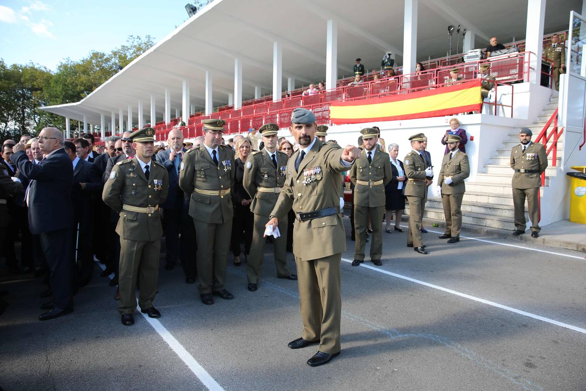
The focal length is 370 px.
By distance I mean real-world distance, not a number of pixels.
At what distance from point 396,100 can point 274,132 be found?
26.5 ft

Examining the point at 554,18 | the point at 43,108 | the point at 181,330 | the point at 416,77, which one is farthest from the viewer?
the point at 43,108

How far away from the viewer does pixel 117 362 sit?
123 inches

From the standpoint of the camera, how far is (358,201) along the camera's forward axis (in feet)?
19.6

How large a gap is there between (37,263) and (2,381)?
292cm

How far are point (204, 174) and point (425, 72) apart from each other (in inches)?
447

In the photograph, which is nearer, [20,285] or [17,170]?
[20,285]

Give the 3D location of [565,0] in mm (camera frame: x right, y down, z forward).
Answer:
(11104, -7924, 15219)

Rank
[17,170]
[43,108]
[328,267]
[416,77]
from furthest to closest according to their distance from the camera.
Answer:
[43,108]
[416,77]
[17,170]
[328,267]

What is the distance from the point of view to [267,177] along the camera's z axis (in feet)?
17.0

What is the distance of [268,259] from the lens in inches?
246

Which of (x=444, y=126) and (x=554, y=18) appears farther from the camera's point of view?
(x=554, y=18)

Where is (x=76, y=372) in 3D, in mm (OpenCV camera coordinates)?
(-1724, 1412, 2979)

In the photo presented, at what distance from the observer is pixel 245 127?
19625mm

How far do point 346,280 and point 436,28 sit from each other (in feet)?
59.3

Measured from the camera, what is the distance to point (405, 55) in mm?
14922

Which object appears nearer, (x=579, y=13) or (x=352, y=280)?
(x=352, y=280)

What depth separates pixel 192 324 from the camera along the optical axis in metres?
3.83

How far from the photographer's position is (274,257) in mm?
5500

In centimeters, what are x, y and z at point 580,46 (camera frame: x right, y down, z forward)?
(899, -465, 1169)

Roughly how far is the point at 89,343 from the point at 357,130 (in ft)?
36.4

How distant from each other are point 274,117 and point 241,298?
14.1 metres

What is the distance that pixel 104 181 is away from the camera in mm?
5082
